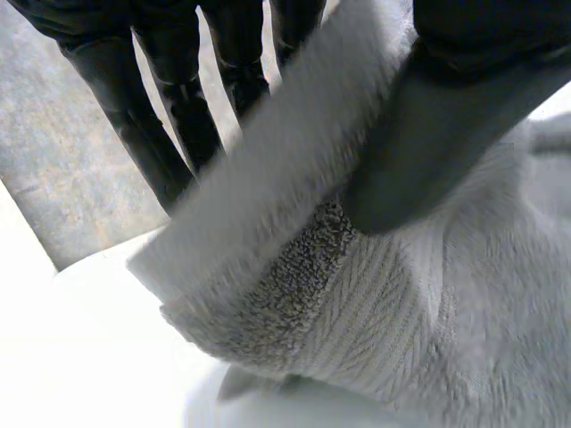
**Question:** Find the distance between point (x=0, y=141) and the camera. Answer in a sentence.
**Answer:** The camera sees point (x=0, y=141) at a depth of 52.7 cm.

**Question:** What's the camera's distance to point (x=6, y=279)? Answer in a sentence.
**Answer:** The camera is separated from point (x=6, y=279) by 45.6 cm.

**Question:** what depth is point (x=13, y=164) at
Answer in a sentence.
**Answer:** Measured from the camera, point (x=13, y=164) is 53.9 cm away.

